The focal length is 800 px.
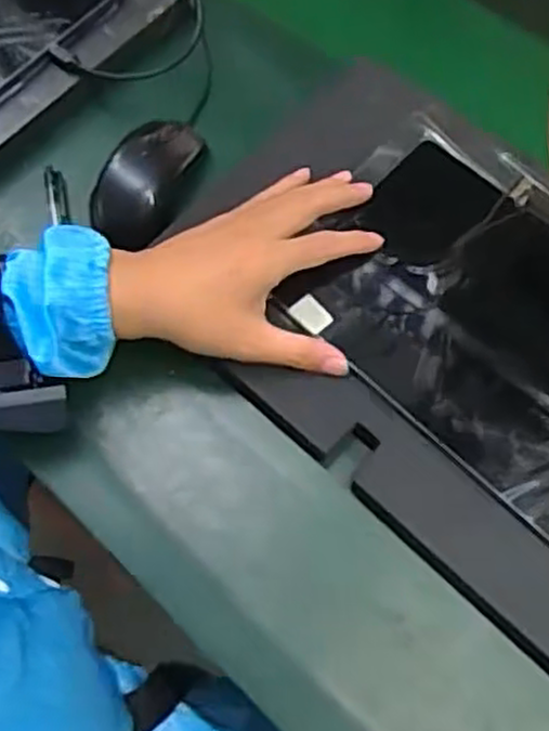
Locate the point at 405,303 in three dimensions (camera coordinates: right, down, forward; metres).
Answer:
(0.156, -0.076, 0.959)

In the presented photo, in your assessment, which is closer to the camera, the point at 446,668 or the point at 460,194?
the point at 446,668

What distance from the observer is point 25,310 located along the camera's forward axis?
1.480ft

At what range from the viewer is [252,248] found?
479 millimetres

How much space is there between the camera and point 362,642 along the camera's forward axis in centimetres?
48.6

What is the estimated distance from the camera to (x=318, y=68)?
0.624m

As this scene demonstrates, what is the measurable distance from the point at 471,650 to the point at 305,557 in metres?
0.104

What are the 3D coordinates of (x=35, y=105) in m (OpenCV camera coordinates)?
(-0.181, -0.196, 0.573)

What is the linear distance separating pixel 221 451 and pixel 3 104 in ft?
0.998

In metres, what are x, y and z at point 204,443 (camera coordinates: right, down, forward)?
(-0.046, 0.048, 0.521)

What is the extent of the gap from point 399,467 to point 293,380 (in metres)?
0.081

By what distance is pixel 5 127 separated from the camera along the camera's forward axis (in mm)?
566

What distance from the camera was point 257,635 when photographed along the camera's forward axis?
1.593ft

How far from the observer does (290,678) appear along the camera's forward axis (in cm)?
48.0

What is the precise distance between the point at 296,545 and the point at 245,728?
0.214m

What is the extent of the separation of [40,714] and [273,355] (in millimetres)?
223

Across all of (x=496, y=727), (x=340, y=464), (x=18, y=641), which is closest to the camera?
(x=18, y=641)

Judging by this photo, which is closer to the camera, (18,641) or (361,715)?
(18,641)

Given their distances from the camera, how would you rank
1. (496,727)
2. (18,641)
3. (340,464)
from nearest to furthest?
(18,641) → (496,727) → (340,464)

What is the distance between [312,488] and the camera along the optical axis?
20.15 inches

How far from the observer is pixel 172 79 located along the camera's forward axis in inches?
23.70

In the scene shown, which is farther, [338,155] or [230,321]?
[338,155]

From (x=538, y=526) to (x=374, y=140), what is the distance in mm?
273
